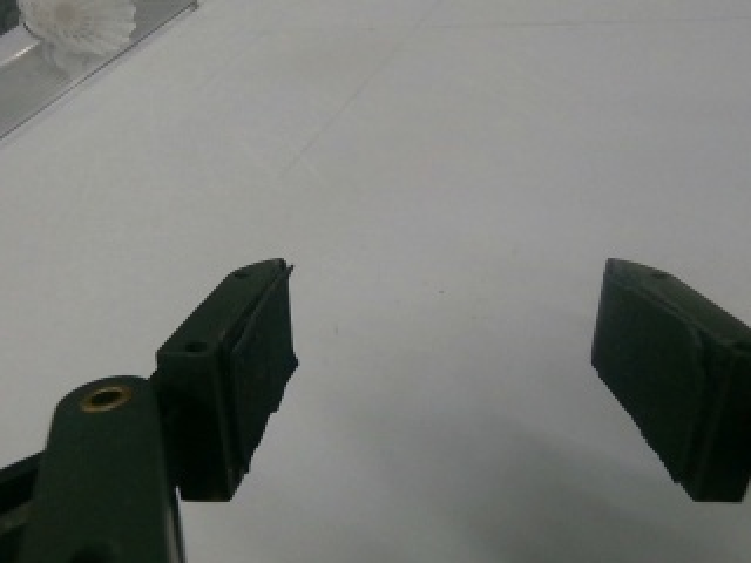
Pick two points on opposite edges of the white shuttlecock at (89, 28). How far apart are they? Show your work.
Real size ≈ 8.4 cm
Edges: (29, 28), (132, 28)
Apparent size = 132 - 29 = 103 px
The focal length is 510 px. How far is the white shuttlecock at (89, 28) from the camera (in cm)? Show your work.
Distance from the camera = focal length * real size / apparent size = 510 * 8.4 / 103 = 41.6 cm
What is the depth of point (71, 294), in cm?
20.8
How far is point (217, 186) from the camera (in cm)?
23.5
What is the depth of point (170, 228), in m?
0.221
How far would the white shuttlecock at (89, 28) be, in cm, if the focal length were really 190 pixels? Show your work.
Distance from the camera = focal length * real size / apparent size = 190 * 8.4 / 103 = 15.5 cm
